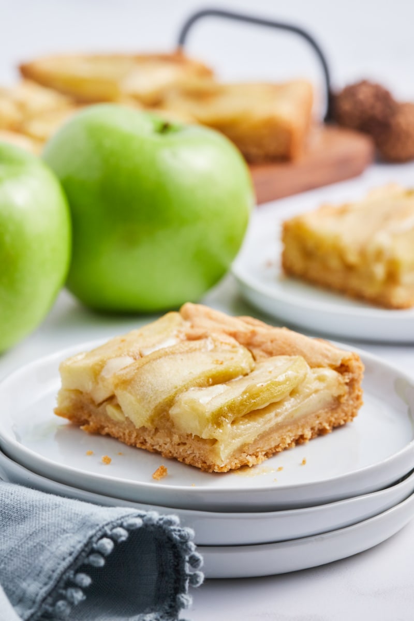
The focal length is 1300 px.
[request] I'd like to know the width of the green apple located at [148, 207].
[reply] approx. 3.2 inches
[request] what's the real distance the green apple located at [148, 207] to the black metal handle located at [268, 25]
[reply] approx. 12.0 inches
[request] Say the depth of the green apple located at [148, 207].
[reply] approx. 19.2 inches
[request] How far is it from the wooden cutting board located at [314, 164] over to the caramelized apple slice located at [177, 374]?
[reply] approx. 11.6 inches
